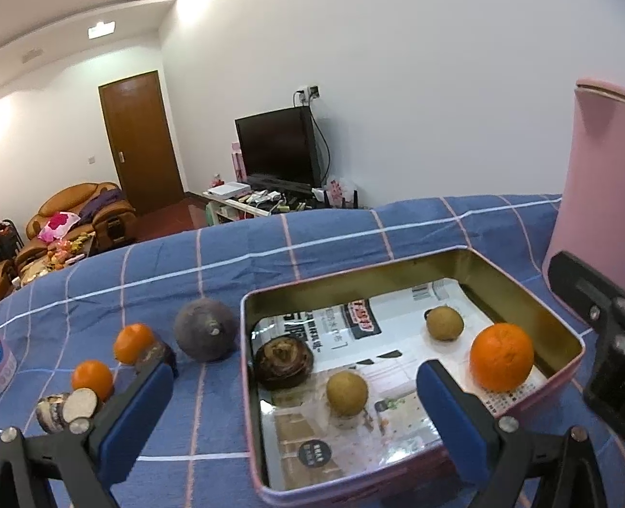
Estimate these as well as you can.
I want to know how far point x=111, y=95 is from the camera.
[A] 2.92 m
[B] 6.22 m
A
how far away is point x=50, y=183 from the camera in this shot
[A] 1.25 m
[B] 3.89 m
[C] 2.67 m
[D] 1.83 m
C
Is point x=174, y=150 nearer to the camera than point x=285, y=370, or the other way round?
[A] point x=174, y=150
[B] point x=285, y=370
B
Are the camera and point x=202, y=199 separated by more than 3 m?
[A] Yes
[B] No
A
What's the distance to point x=362, y=127 from the camera position?
[A] 1.31 m
[B] 0.40 m
[C] 0.72 m
A
